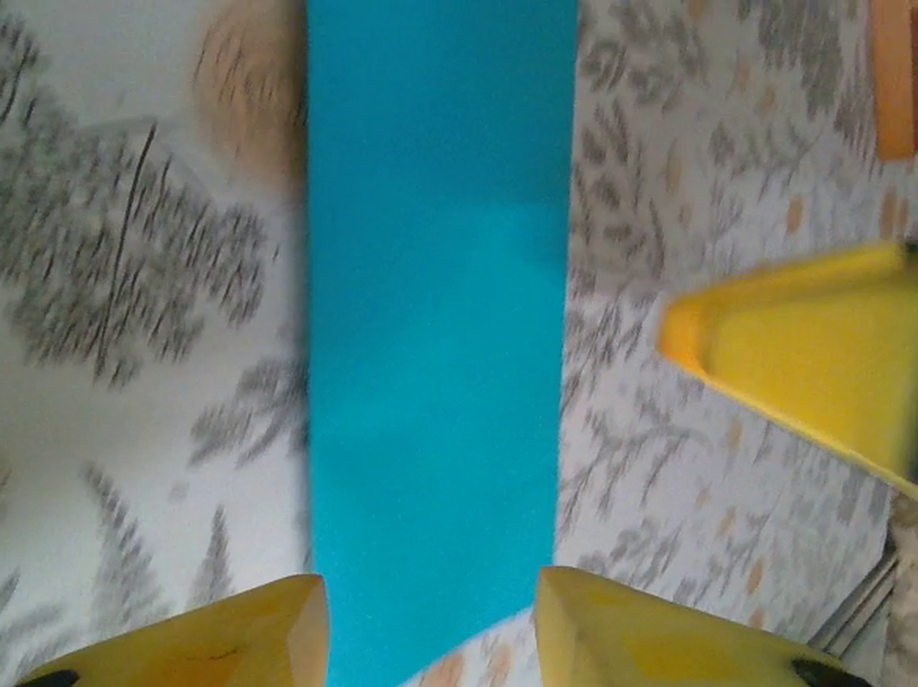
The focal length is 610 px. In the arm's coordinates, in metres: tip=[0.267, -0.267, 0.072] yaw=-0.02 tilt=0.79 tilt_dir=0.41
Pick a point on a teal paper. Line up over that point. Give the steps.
Teal paper: at (441, 98)
Going straight down, the gripper lands at: (259, 507)
Offset right in the picture ~ 0.053 m
Offset up in the picture ~ 0.094 m
Picture right, in the arm's axes = (cos(yaw), sin(yaw)) = (cos(-0.02), sin(-0.02)) = (1.000, -0.020)
Picture up, in the arm's axes = (-sin(yaw), cos(yaw)) = (0.020, 1.000)
Move = offset right * picture right + offset up * picture up = 0.053 * (1.000, -0.020) + 0.094 * (0.020, 1.000) = (0.055, 0.093) m
New position = tip + move = (0.267, -0.267) + (0.055, 0.093) = (0.322, -0.174) m
Distance to move = sqrt(0.055**2 + 0.093**2) = 0.108 m
Already lined up (within 0.02 m)? 0.108 >= 0.02, so no
